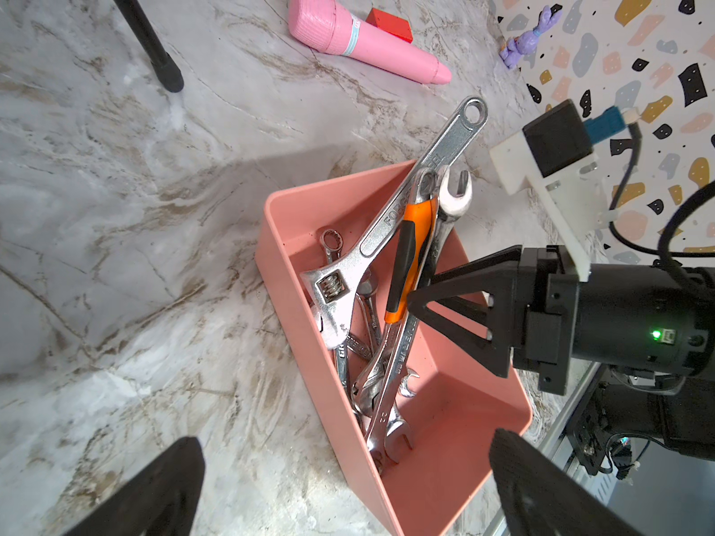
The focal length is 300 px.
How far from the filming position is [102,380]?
18.5cm

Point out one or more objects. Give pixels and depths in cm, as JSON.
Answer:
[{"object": "long combination wrench", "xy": [455, 206], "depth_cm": 23.4}]

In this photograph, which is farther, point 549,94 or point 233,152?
point 549,94

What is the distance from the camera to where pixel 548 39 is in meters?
0.600

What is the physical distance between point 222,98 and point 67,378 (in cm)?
23.3

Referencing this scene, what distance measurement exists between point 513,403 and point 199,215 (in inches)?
11.96

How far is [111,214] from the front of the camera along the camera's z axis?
0.208 m

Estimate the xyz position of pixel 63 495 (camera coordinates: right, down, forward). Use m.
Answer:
(-0.170, 0.123, 0.164)

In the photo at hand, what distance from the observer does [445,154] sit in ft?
0.818

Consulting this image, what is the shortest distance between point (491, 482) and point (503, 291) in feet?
0.854

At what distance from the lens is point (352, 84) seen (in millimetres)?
358

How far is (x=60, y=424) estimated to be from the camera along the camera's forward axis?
170 mm

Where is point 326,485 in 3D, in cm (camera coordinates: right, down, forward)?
(-2.6, 16.5, 23.9)

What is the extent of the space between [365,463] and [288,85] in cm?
32.3

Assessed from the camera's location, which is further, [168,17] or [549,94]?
[549,94]

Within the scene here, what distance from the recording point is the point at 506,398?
0.269 m

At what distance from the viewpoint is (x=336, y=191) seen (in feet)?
0.736

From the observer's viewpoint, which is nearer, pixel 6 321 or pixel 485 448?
pixel 6 321
